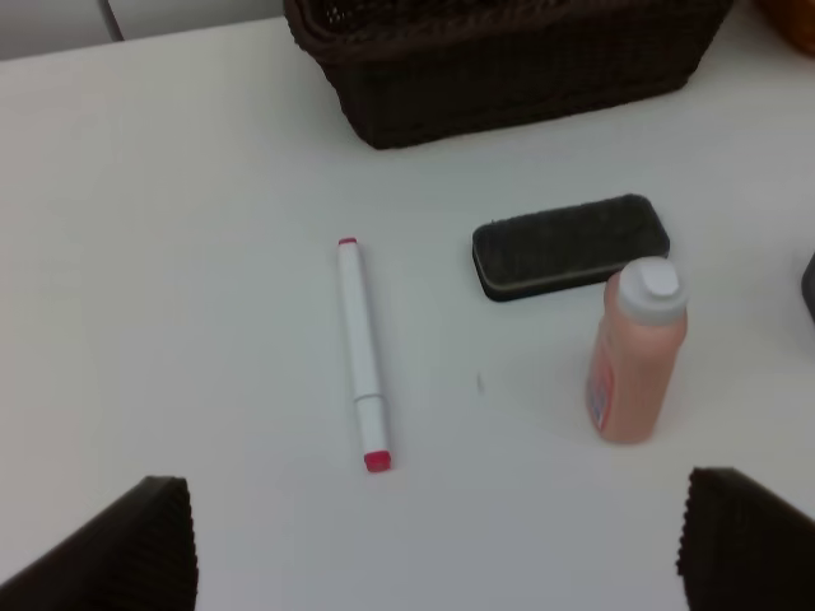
How far is it, along the gripper's heading, from the fingertips to the pink bottle at [643, 325] (centimetres)? Leave out the unit.
Answer: 18.3
Does the ray from the fingers go within 1 cm of the dark basket at [423, 70]? Return a boolean.
Answer: False
How far are the tips of the gripper jaws from the marker at [369, 401] (centimetres)? Leave out the unit.
Answer: 27.2
distance left right from fingers to the pink bottle at [643, 325] (centimetres)?
Answer: right 9.0
